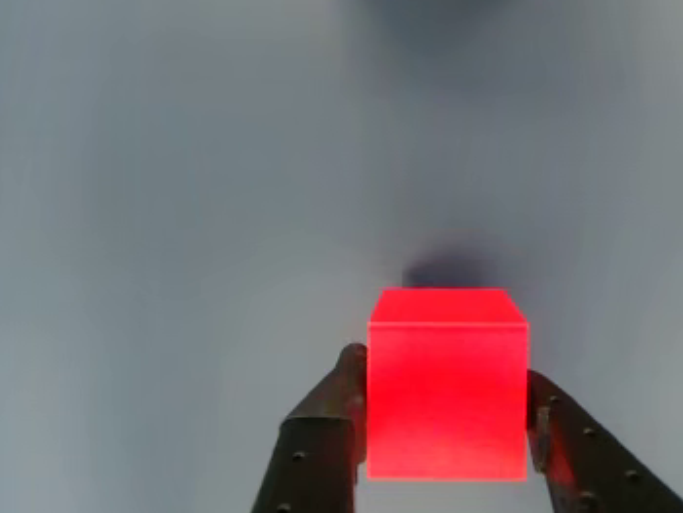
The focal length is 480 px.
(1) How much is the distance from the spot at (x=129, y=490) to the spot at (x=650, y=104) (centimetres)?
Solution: 22.8
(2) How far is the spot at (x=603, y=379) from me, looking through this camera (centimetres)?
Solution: 15.7
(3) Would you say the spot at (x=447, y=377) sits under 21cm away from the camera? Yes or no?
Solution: Yes.
